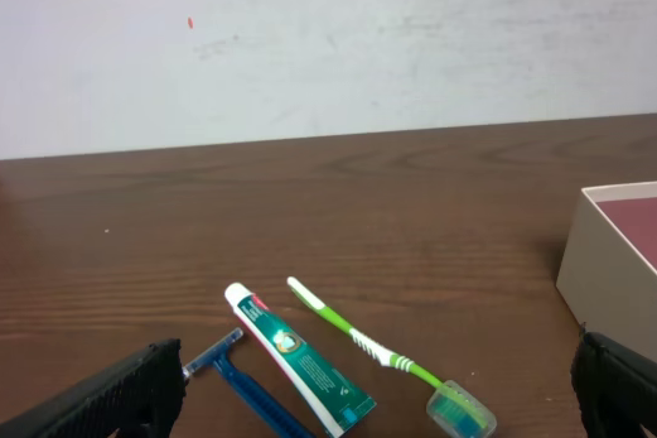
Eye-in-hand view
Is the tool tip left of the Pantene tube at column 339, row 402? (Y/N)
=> N.
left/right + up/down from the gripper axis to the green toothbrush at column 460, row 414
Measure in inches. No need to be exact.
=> Right 2 inches; down 5 inches.
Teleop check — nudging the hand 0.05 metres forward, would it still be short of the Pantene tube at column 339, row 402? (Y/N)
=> Y.
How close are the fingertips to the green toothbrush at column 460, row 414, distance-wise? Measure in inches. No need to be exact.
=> About 7 inches.
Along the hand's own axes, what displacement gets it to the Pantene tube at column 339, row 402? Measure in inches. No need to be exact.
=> Left 1 inch; down 6 inches; forward 4 inches.
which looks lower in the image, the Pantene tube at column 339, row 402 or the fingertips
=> The Pantene tube at column 339, row 402 is lower in the image.
